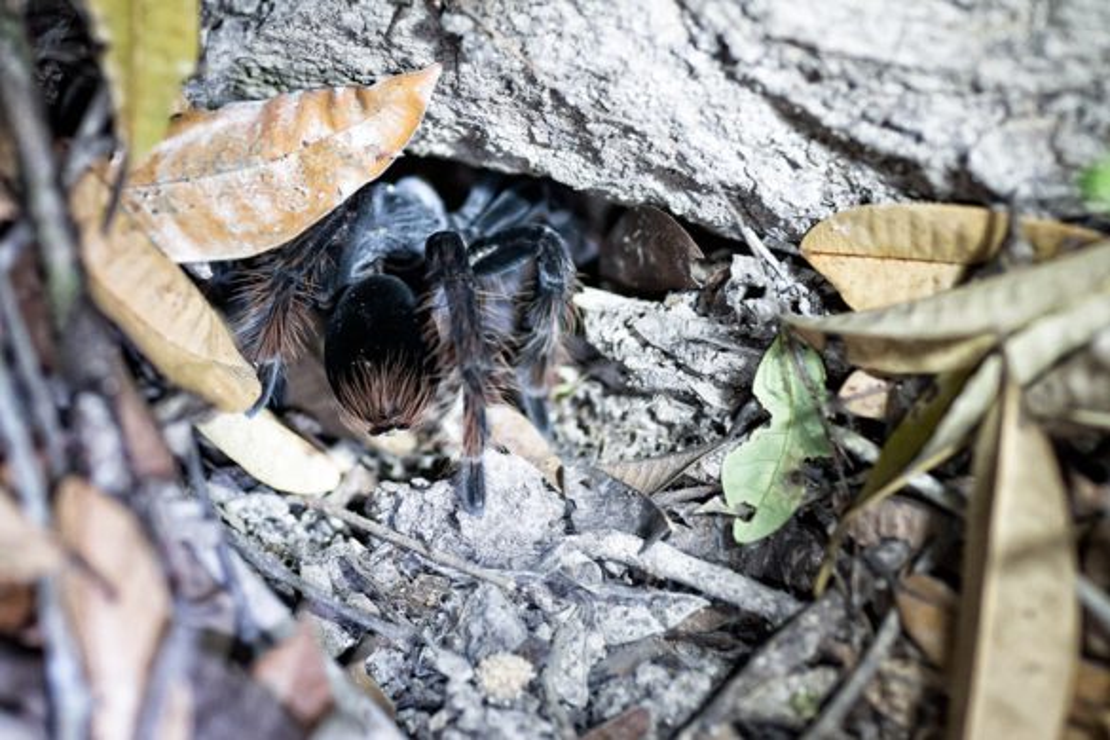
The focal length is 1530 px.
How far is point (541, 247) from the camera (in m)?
0.39
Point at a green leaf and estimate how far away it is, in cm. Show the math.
Position in the image: (777, 441)
Edge pixels: (750, 541), (801, 346)
Apparent size = sqrt((801 - 750)^2 + (541 - 346)^2) = 202 px
Physical size: about 4.2 cm
Distance = focal length * physical size / apparent size = 1530 * 4.2 / 202 = 31.8 cm
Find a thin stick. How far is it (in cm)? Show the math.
Position in the image: (685, 572)
Edge pixels: (572, 536), (797, 610)
Apparent size = sqrt((797 - 572)^2 + (610 - 536)^2) = 237 px
Physical size: about 4.8 cm
Distance = focal length * physical size / apparent size = 1530 * 4.8 / 237 = 31.0 cm
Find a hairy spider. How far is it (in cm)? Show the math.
Position in the image: (416, 310)
Edge pixels: (230, 302), (568, 314)
Apparent size = sqrt((568 - 230)^2 + (314 - 302)^2) = 338 px
Physical size: about 8.1 cm
Distance = focal length * physical size / apparent size = 1530 * 8.1 / 338 = 36.7 cm
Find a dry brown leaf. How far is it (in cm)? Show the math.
Position in the image: (270, 167)
Edge pixels: (137, 221), (433, 88)
Apparent size = sqrt((433 - 137)^2 + (221 - 88)^2) = 325 px
Physical size: about 6.7 cm
Distance = focal length * physical size / apparent size = 1530 * 6.7 / 325 = 31.5 cm
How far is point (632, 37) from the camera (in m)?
0.31
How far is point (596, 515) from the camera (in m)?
0.34
